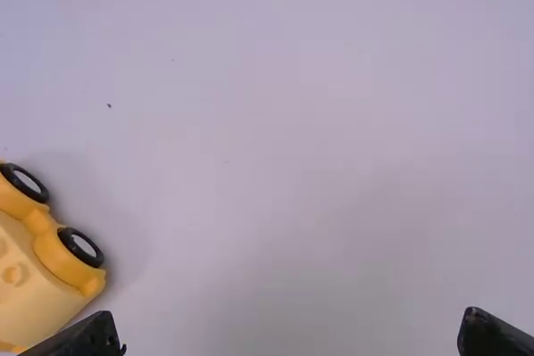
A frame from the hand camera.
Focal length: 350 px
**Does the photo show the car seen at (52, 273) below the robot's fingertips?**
no

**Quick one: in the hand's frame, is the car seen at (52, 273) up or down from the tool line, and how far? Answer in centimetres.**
down 3.0

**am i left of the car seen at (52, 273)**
no

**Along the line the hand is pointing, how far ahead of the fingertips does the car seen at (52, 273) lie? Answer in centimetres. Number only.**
6.2

